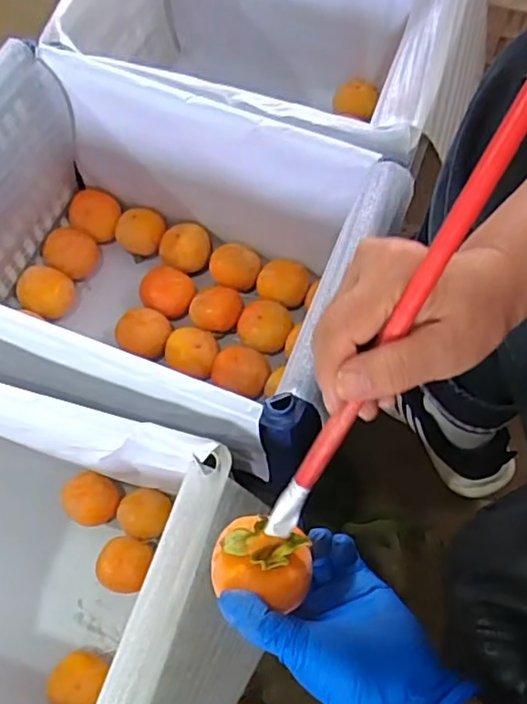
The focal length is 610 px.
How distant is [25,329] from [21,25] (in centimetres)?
78.5

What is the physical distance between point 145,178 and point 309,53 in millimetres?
313

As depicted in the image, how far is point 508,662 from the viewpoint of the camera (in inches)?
12.60

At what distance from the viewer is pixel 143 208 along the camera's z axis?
853mm

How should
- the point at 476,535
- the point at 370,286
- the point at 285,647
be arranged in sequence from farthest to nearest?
the point at 476,535, the point at 285,647, the point at 370,286

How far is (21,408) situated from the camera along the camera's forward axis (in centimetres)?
55.4

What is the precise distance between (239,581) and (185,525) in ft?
0.534

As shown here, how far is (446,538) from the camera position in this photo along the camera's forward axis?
703 millimetres

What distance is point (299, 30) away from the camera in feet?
2.960

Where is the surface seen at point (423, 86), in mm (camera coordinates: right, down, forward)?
(169, -270, 690)

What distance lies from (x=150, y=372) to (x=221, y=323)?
0.252 metres

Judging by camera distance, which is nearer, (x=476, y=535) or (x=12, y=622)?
(x=476, y=535)

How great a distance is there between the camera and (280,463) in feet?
2.256

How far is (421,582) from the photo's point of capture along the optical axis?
668 millimetres

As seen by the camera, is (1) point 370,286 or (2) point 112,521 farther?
(2) point 112,521

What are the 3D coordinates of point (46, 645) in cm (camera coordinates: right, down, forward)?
(-23.5, 31.8, 63.0)

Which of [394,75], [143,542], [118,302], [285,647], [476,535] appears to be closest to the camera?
[285,647]

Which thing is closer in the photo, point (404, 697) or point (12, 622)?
point (404, 697)

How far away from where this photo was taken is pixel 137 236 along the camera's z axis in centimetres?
83.9

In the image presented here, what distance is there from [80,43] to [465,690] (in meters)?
0.755

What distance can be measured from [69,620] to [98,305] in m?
0.403

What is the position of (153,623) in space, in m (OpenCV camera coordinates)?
(-0.085, 0.209, 0.447)

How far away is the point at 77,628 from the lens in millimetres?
636
